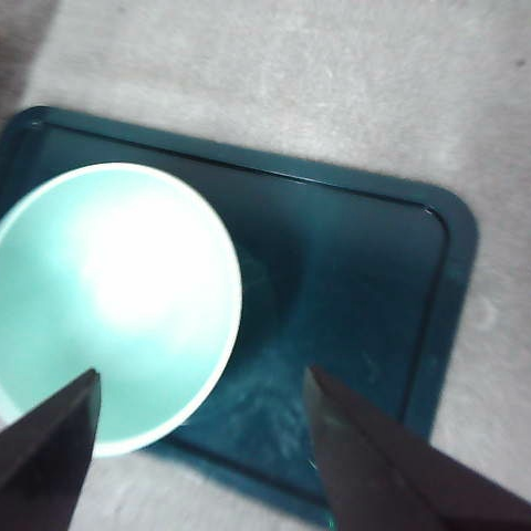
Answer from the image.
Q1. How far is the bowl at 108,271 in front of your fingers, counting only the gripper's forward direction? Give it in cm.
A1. About 14.5 centimeters.

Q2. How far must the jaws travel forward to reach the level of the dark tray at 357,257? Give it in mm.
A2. Roughly 122 millimeters ahead of the tips.

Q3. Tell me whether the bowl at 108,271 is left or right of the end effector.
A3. The answer is left.

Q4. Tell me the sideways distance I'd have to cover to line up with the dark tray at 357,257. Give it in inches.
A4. Around 3.0 inches right.

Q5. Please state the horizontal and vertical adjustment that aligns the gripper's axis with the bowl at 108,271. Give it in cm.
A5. It's 5.0 centimeters left and 2.9 centimeters down.

